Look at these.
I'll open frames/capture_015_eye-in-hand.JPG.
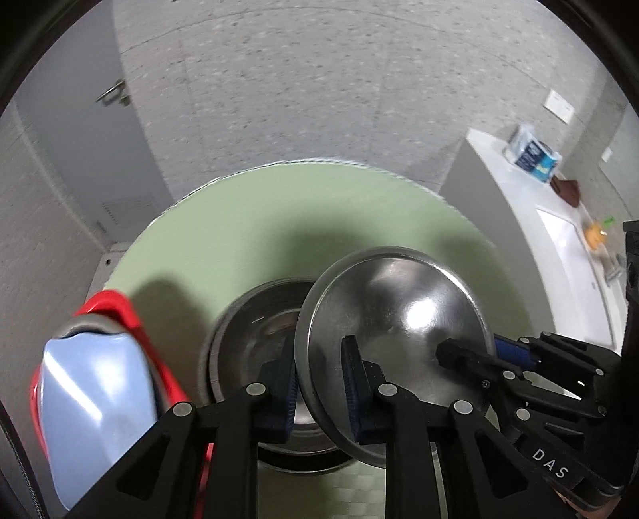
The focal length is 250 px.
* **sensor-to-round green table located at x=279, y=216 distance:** 12.9 inches
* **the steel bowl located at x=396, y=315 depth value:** 6.4 inches
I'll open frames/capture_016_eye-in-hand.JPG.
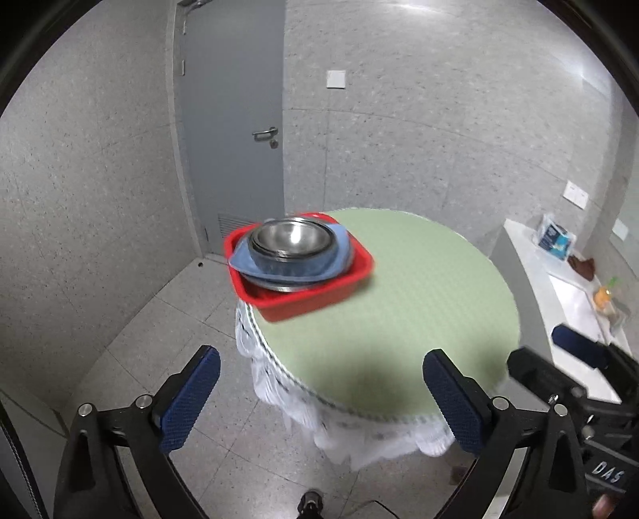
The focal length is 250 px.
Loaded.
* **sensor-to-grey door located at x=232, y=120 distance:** 43.6 inches
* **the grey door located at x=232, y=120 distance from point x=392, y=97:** 32.7 inches
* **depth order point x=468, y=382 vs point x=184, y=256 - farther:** point x=184, y=256
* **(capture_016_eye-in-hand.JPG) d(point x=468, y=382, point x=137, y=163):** 70.5 inches
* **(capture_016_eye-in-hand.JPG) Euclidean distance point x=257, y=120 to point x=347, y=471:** 65.8 inches
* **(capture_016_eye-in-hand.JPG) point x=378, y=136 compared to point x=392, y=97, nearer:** point x=392, y=97
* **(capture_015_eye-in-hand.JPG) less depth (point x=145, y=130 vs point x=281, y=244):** point x=281, y=244
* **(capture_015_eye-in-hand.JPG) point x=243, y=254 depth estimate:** 12.2 inches
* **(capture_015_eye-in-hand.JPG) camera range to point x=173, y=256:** 11.7 inches
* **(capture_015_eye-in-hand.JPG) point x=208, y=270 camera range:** 11.7 inches
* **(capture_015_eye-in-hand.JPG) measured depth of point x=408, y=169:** 34.3 inches
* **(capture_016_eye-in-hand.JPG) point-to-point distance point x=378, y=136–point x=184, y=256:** 66.5 inches
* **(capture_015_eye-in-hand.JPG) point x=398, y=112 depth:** 26.4 inches
